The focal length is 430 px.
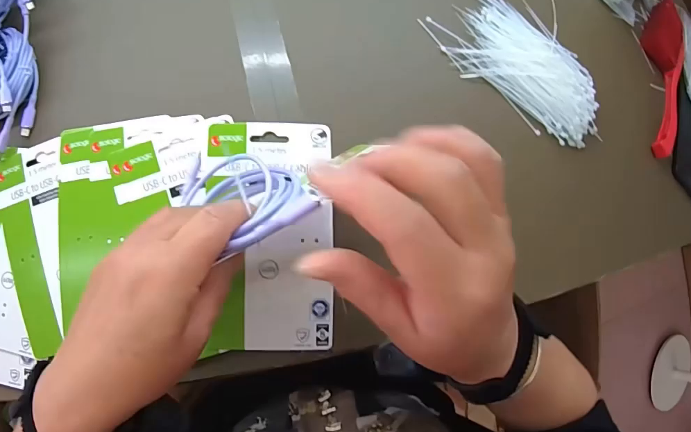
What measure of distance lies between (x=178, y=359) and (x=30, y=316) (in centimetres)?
20.2

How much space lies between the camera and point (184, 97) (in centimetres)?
34.5

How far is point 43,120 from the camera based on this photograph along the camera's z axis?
35.8 cm

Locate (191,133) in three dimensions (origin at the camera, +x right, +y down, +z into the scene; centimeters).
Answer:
(-12.3, -6.9, 32.5)

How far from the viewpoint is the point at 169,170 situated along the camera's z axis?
1.034ft

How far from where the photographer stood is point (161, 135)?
0.320 meters

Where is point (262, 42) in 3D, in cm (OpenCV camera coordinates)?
(-6.8, -15.6, 35.4)

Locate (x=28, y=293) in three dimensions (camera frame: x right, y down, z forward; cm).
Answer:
(-25.6, 6.1, 27.2)

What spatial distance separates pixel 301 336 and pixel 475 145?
0.211m

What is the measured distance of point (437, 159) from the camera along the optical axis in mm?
159

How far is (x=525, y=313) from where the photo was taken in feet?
0.748

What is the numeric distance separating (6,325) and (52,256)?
7.9 centimetres

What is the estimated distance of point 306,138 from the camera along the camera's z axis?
0.345m

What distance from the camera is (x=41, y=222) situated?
0.286 metres

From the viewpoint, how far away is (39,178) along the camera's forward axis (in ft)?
0.951
